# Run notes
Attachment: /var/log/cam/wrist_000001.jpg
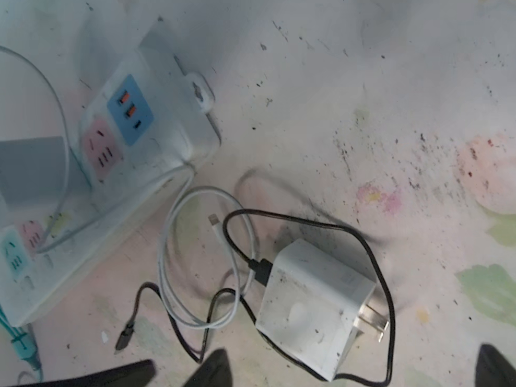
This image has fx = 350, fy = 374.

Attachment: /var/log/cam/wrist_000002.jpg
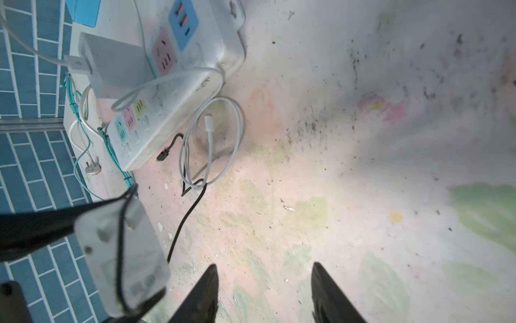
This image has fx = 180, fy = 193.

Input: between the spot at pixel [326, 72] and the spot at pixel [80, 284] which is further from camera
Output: the spot at pixel [80, 284]
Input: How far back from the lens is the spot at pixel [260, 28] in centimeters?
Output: 15.2 cm
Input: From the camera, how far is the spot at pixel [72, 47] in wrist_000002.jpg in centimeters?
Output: 43.0 cm
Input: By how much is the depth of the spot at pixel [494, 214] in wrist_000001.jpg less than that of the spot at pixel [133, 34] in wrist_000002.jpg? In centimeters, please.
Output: 10.7 cm
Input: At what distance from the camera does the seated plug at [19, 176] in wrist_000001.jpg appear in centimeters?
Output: 27.7 cm
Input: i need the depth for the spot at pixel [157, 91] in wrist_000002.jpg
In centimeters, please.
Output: 20.7 cm
